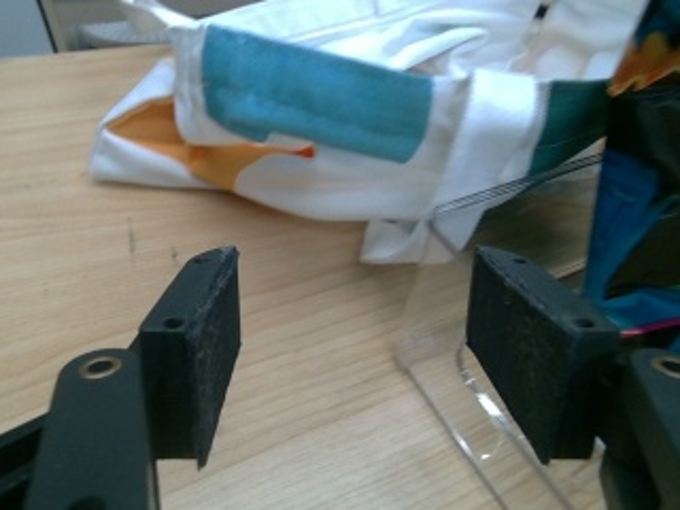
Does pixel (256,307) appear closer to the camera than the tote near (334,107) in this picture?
Nope
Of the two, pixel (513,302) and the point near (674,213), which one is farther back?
The point near (674,213).
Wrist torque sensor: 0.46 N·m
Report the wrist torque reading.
0.46 N·m
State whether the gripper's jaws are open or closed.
Open
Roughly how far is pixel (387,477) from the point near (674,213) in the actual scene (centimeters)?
About 13.4 centimetres apart.
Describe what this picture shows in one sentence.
A black two-jawed gripper is over a light wood surface, with a white fabric item with teal and orange patches, a clear plastic stand and a shiny blue and dark object in front of it.
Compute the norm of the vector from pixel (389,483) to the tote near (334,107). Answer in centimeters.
Looks like 14.0 centimetres.
